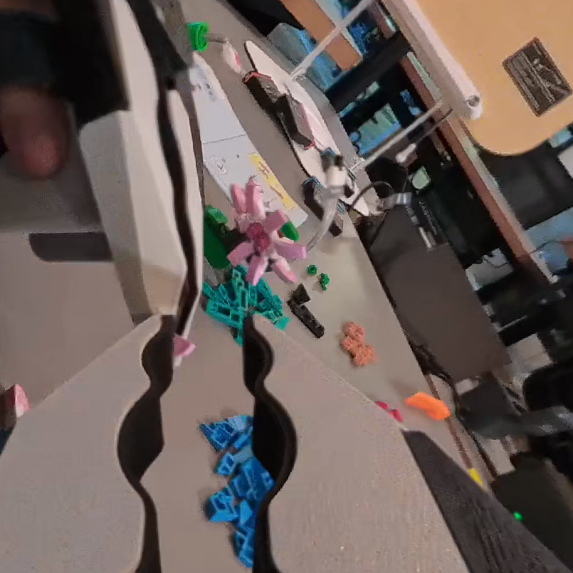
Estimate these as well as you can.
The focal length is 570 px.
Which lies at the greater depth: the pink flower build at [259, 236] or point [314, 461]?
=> Farther: the pink flower build at [259, 236]
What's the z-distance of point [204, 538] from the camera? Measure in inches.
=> 9.0 inches, roughly.
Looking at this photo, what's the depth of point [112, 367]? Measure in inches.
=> Somewhere near 4.2 inches.
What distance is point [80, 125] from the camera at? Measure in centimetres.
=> 15.1 centimetres, roughly.
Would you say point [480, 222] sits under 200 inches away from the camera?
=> Yes.
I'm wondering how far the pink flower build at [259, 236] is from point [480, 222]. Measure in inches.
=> Close to 72.2 inches.
